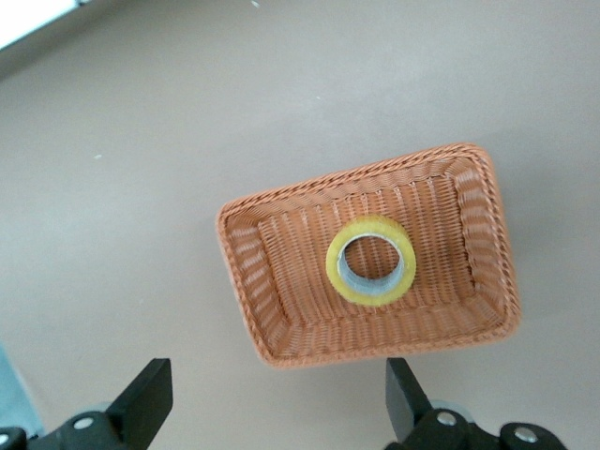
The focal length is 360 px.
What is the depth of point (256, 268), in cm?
52.1
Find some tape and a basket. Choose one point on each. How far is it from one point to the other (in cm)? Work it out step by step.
Tape: pixel (372, 260), depth ≈ 50.9 cm
Basket: pixel (246, 272), depth ≈ 50.4 cm
Offset across the image ≈ 17.7 cm
Depth offset = 50.9 - 50.4 = 0.5 cm
Straight-line distance = √(offset across the image² + depth offset²) = √(17.7² + 0.5²) = 17.7 cm
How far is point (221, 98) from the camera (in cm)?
50.9
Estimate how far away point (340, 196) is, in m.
0.489
